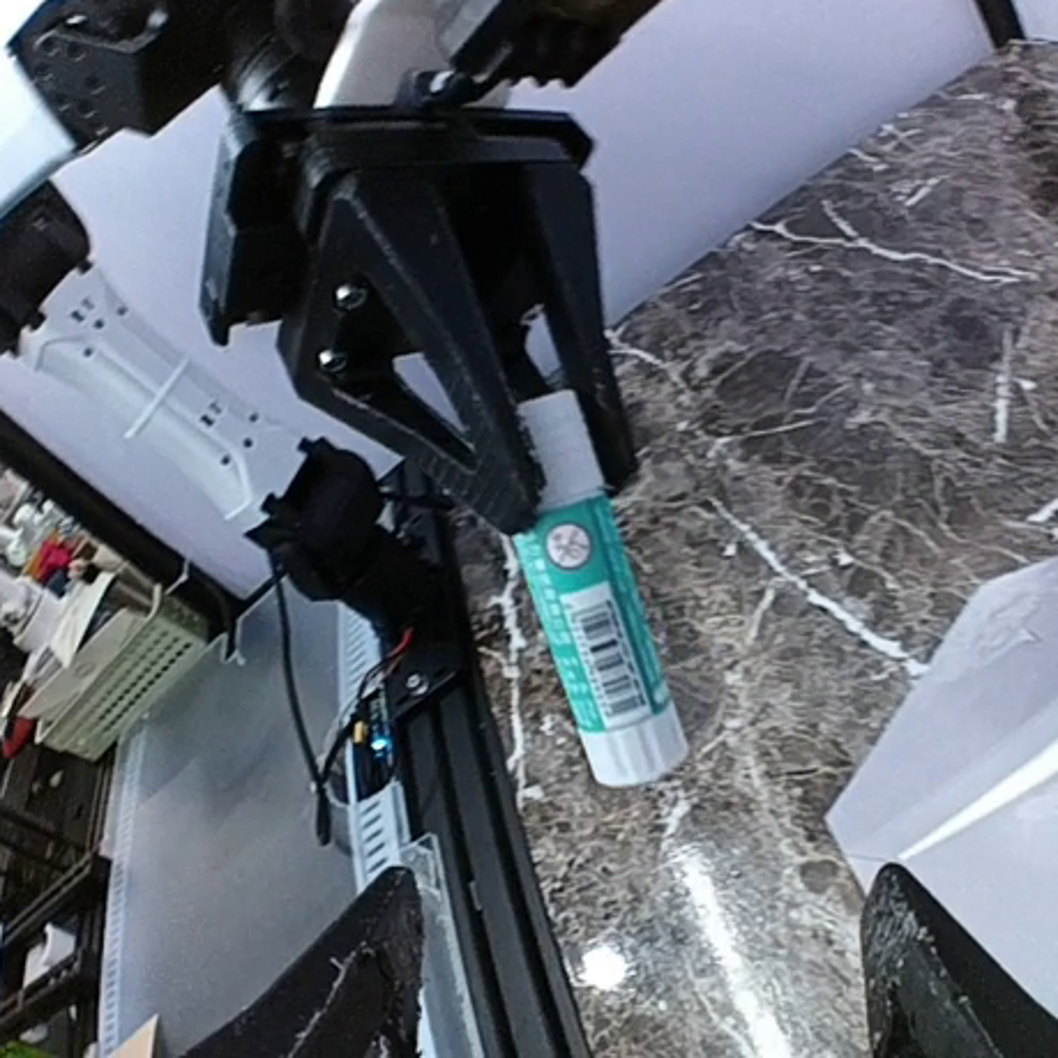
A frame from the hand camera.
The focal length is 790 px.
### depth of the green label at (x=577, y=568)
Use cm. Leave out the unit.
16.4

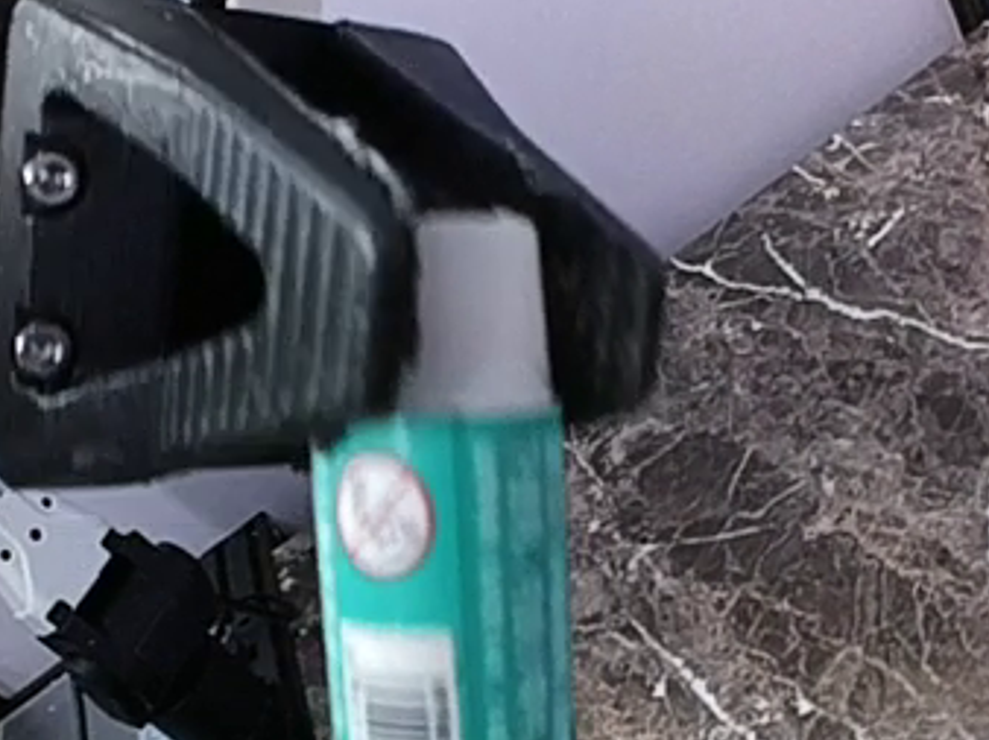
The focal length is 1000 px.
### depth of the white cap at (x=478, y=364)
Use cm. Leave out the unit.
7.6

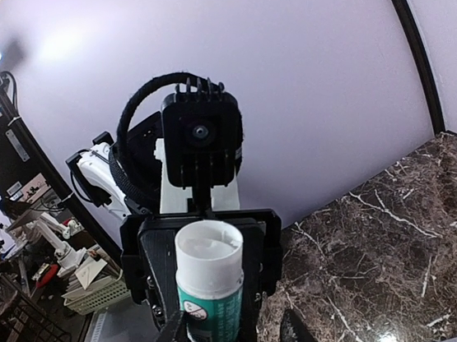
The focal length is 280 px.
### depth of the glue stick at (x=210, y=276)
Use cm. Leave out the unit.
8.0

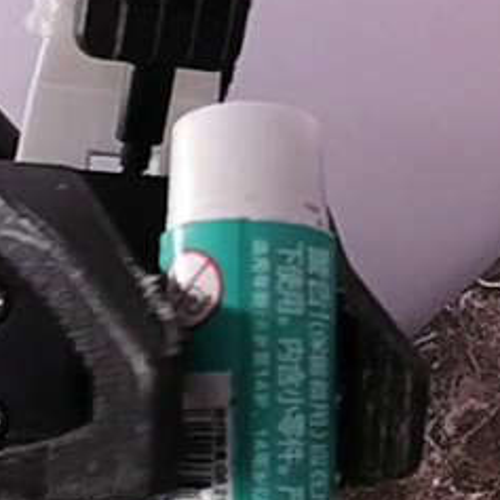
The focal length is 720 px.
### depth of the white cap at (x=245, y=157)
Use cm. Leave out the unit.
8.9

